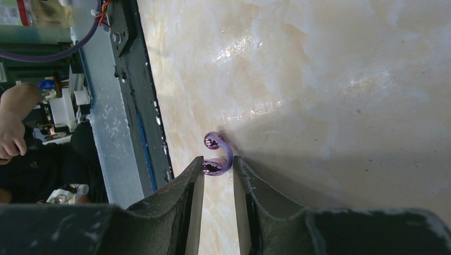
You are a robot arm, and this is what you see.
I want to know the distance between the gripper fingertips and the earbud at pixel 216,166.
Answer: 6 mm.
